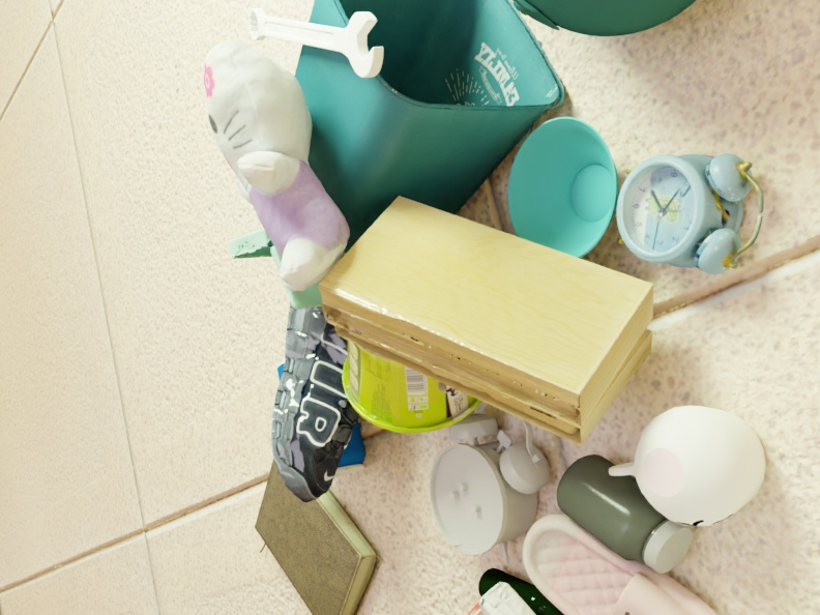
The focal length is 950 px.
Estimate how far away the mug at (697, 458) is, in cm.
73.0
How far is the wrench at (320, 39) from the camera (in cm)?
81.2
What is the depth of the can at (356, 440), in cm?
111.0
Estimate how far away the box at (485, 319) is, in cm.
79.2
